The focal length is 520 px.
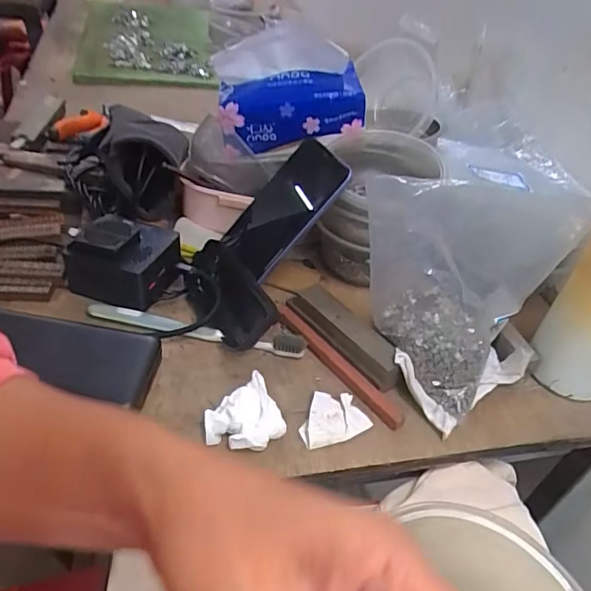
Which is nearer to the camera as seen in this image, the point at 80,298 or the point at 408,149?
the point at 80,298

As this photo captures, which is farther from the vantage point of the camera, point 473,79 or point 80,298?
point 473,79

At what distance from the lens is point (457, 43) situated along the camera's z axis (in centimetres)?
78.8

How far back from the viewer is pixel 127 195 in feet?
1.72

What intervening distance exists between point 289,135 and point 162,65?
0.51 meters

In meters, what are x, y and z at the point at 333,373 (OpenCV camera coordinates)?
(0.032, 0.065, 0.429)

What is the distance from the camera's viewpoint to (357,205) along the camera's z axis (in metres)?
0.45

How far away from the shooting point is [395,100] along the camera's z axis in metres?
0.61

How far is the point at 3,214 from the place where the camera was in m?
0.50

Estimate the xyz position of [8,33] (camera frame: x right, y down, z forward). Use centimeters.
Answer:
(-88.2, -80.6, 159.1)

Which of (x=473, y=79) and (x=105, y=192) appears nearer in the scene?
(x=105, y=192)

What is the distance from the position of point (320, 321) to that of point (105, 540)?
26.9 centimetres

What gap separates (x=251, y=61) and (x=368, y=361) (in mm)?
287

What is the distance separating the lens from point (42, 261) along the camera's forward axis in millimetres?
462

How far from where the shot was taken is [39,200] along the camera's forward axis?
1.715 ft

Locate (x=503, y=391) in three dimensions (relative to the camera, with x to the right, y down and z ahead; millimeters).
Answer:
(178, 82, 442)

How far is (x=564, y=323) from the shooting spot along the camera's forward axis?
415 mm

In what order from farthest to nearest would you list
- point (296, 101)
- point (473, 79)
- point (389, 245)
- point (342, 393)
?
point (473, 79) > point (296, 101) > point (389, 245) > point (342, 393)

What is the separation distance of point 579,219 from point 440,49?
1.507 feet

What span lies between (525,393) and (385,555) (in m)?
0.34

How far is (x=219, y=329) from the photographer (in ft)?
1.43

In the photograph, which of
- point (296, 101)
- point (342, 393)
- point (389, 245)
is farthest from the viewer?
point (296, 101)

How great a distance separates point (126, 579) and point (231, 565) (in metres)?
0.21
